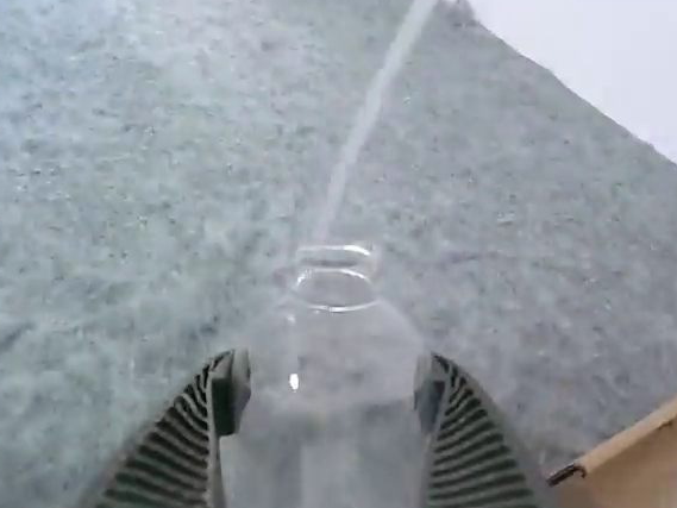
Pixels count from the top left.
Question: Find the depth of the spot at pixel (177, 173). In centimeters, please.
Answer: Maybe 32.3 cm.

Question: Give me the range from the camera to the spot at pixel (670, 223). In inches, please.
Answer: It's about 15.7 in away.

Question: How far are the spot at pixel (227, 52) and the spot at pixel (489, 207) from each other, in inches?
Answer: It's about 9.1 in.

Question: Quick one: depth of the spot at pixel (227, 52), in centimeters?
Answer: Estimated at 41.9 cm.

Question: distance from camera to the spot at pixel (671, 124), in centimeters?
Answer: Its depth is about 44.0 cm.

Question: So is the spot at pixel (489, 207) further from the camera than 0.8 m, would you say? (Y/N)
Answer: N

